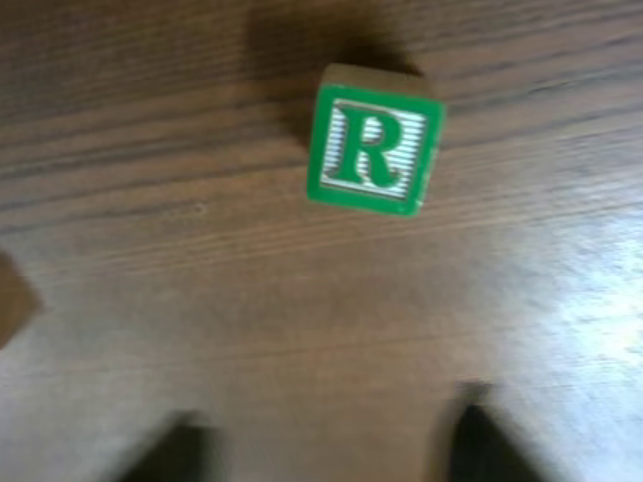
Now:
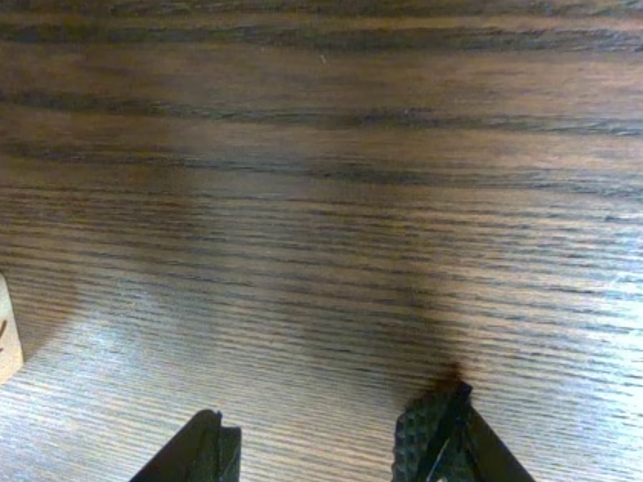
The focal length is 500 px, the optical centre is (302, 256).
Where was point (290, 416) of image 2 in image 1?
[51, 356]
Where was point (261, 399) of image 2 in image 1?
[34, 352]
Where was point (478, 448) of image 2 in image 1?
on the gripper
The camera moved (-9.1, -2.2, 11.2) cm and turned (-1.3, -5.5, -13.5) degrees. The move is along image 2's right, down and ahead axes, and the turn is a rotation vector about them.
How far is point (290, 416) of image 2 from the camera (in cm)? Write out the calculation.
Match in image 1: (51, 356)
Lens distortion: small
With the camera's turn undone = (51, 356) rotated by (1.3, 5.5, 13.5) degrees = (95, 287)
Parallax in x = 95 - 290 = -195 px
Pixels from centre = 95 - 302 = -207 px
Depth = (focal length × move right - pixels from centre × move ahead) / parallax = (500 × (-9.1) - (-207) × 11.2) / (-195) = (-4550 - (-2318.4)) / (-195) = -2231.6 / (-195) = 11.4 cm
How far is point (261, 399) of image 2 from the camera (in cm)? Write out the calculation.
Match in image 1: (34, 352)
Lens distortion: small
With the camera's turn undone = (34, 352) rotated by (1.3, 5.5, 13.5) degrees = (80, 280)
Parallax in x = 80 - 261 = -181 px
Pixels from centre = 80 - 302 = -222 px
Depth = (focal length × move right - pixels from centre × move ahead) / parallax = (500 × (-9.1) - (-222) × 11.2) / (-181) = (-4550 - (-2486.4)) / (-181) = -2063.6 / (-181) = 11.4 cm
